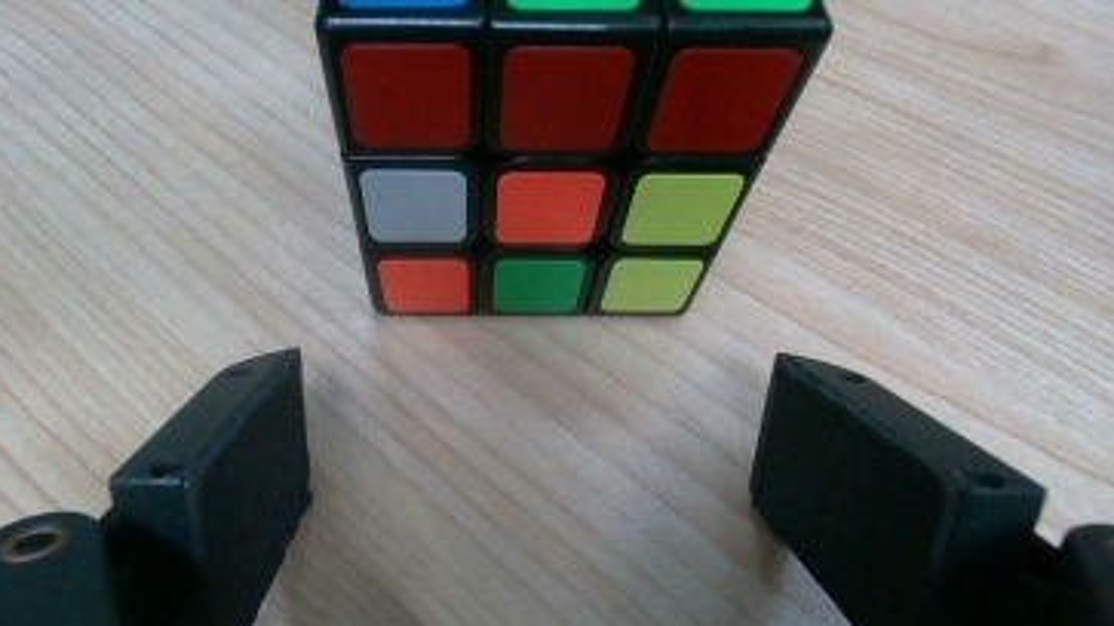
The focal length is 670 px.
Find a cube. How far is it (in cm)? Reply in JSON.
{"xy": [569, 158], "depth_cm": 8.6}
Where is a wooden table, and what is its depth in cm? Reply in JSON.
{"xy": [47, 231], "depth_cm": 12.9}
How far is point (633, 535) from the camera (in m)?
0.100
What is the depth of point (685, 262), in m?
0.104
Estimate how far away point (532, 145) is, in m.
0.084
